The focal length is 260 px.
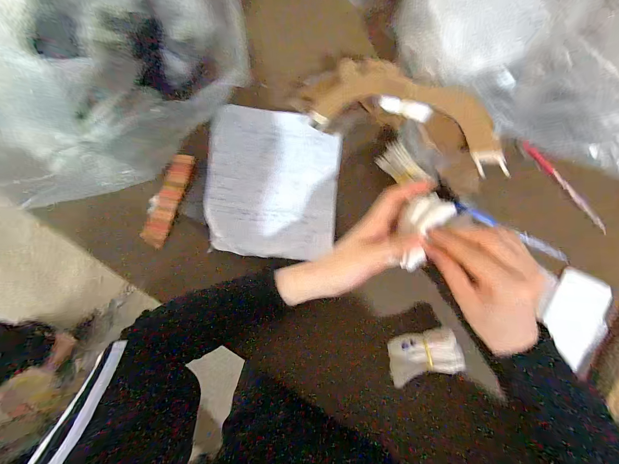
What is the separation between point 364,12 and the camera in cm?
37.8

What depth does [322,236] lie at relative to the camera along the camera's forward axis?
1.104 feet

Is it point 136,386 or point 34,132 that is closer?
point 136,386

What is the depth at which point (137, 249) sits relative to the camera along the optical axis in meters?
0.35

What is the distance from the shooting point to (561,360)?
29.7 cm

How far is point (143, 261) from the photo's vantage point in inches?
13.85

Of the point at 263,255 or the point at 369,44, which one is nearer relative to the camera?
the point at 263,255

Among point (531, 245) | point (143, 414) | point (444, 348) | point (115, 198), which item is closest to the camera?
point (143, 414)

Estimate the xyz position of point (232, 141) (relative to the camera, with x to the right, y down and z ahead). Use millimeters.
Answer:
(-103, -121, 350)

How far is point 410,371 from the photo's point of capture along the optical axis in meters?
0.29

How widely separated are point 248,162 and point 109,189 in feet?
0.60

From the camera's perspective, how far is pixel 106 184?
0.34m

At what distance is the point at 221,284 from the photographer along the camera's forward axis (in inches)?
13.29

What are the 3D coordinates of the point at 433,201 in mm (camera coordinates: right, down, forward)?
(123, -30, 259)

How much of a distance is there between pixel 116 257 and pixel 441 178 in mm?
426

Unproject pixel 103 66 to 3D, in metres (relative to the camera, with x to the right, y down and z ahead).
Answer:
(-0.256, -0.205, 0.325)

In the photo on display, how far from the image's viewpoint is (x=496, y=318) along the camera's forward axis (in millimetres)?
231

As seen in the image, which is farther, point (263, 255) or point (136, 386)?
point (263, 255)

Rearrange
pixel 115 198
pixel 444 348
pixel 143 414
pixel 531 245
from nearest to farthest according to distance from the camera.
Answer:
pixel 143 414
pixel 444 348
pixel 531 245
pixel 115 198

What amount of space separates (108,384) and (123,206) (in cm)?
22.1

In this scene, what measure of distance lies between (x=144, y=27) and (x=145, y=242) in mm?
270

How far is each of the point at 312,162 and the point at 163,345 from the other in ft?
0.92
